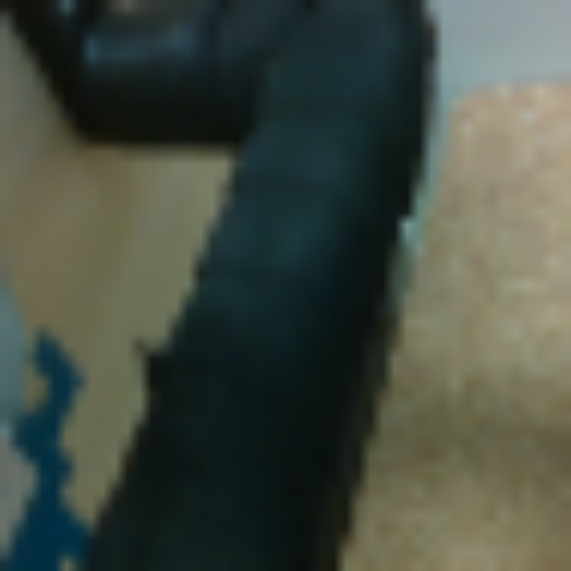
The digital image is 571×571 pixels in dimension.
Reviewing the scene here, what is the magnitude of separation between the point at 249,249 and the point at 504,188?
0.24m

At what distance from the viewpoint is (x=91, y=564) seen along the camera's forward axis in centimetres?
16.7

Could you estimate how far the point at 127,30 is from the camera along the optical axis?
0.26 metres

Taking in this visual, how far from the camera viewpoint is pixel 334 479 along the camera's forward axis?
0.18m

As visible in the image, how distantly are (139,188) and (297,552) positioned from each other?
0.444 ft

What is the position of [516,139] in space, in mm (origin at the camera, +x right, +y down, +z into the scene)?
(78, -49, 433)

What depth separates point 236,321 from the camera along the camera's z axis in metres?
0.19

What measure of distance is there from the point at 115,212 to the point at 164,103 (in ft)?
0.12

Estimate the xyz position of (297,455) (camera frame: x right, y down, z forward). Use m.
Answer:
(0.002, 0.024, 0.176)

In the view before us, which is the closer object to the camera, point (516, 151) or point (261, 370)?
point (261, 370)

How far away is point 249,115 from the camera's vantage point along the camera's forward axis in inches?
9.68

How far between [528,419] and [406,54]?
156 millimetres

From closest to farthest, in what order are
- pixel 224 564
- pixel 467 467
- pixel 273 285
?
pixel 224 564 < pixel 273 285 < pixel 467 467

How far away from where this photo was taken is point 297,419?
7.04 inches

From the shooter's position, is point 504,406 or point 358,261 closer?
point 358,261

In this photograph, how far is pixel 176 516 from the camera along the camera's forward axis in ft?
0.55

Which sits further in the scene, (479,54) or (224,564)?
(479,54)

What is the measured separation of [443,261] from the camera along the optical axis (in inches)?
15.98

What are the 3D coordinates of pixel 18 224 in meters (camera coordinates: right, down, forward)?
(-0.052, -0.012, 0.252)

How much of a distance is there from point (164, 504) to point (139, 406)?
0.12m

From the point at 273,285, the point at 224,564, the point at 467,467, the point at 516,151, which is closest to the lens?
the point at 224,564

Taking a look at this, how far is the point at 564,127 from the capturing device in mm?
428
